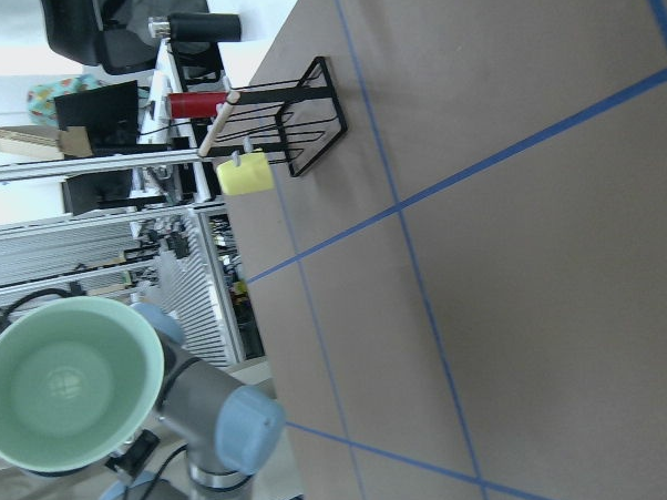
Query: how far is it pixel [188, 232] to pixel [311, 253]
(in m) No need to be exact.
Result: about 1.29 m
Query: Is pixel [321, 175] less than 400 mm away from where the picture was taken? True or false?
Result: false
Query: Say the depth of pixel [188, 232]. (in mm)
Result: about 2186 mm
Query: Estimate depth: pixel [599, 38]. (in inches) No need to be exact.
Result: about 17 in
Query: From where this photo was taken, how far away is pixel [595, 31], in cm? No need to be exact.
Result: about 44 cm
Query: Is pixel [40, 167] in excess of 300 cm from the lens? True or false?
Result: false
